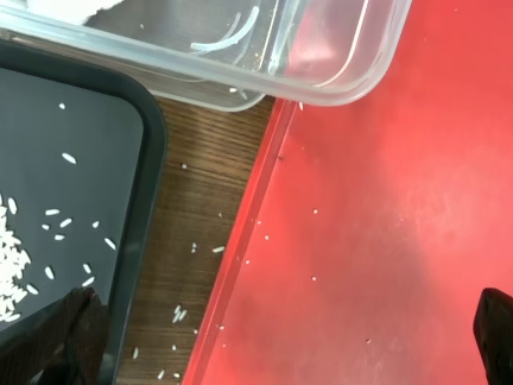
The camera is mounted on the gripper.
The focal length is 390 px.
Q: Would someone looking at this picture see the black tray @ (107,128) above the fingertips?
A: yes
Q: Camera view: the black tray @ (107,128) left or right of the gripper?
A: left
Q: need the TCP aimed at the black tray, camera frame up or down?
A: up
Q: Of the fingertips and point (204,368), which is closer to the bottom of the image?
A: point (204,368)
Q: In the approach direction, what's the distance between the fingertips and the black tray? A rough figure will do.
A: about 10 centimetres
